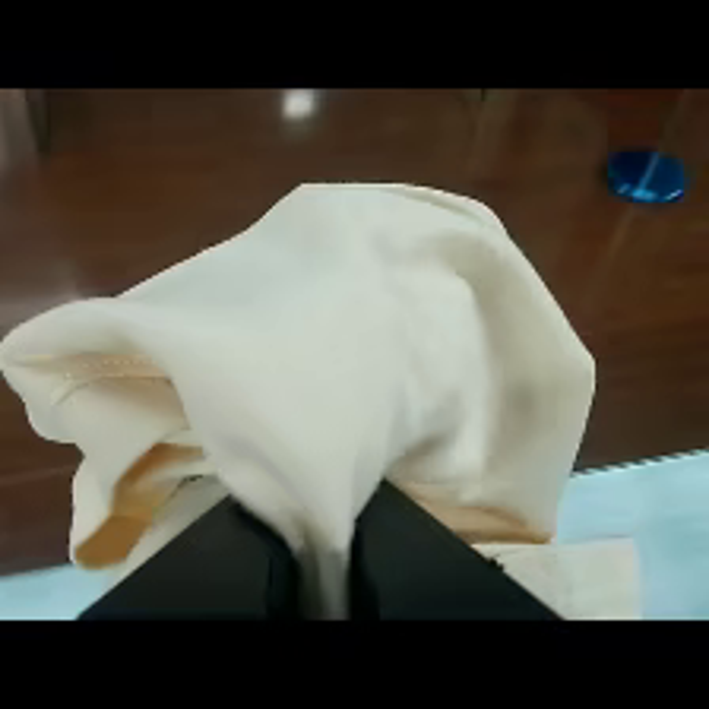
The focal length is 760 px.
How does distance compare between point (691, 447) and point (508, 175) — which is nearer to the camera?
point (691, 447)

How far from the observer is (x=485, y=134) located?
957 mm

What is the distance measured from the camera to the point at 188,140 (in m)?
0.937

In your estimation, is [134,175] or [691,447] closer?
[691,447]

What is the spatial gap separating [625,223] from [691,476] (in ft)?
1.064

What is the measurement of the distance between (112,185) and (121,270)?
0.473 feet

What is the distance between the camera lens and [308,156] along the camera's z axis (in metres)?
0.922

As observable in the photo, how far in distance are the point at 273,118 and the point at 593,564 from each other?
0.661 metres

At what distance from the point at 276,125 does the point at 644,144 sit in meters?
0.461

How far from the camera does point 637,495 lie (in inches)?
25.74

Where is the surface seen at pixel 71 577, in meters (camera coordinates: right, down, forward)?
(-0.198, 0.162, 0.582)

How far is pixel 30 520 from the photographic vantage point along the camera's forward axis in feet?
1.999

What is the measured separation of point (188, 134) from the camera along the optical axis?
0.943 meters

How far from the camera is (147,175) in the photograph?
0.892m

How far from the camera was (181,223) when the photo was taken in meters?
0.841

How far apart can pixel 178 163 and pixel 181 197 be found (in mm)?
65

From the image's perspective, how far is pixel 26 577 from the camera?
58.1 cm

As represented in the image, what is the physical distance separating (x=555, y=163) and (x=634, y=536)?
488mm

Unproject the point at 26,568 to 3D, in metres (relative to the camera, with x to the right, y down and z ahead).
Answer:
(-0.234, 0.155, 0.586)

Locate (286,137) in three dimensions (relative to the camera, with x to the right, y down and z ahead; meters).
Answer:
(-0.054, -0.285, 0.945)

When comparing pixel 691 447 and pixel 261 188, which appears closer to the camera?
pixel 691 447
